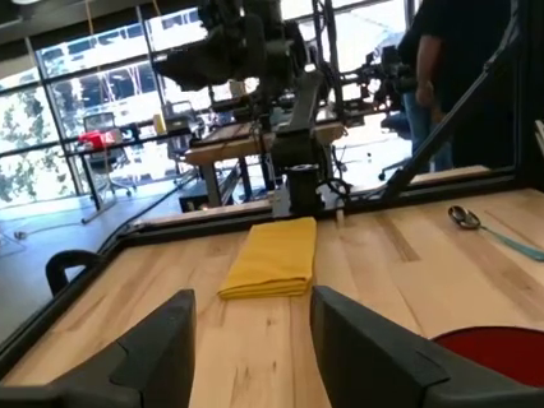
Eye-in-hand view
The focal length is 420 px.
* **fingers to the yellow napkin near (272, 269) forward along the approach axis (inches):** 15.9
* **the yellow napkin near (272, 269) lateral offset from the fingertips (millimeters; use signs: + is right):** 68
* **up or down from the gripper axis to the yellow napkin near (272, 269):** down
